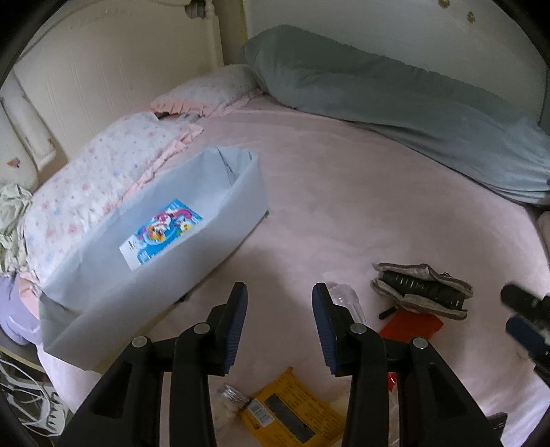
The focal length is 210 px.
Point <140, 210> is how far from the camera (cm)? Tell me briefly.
The distance from the camera to point <140, 210> is 24.0cm.
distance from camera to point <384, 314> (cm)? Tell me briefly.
The distance from the camera to point <384, 314> is 20.8cm.
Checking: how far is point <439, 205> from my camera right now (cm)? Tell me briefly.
Point <439, 205> appears at a camera distance of 30.6cm.
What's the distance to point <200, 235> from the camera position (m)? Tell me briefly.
Measured from the camera, point <200, 235> is 0.177m away.
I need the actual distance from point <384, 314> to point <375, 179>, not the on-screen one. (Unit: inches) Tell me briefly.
The direct distance between point <384, 314> and point <375, 179> works out to 9.9in.
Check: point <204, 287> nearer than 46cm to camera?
Yep
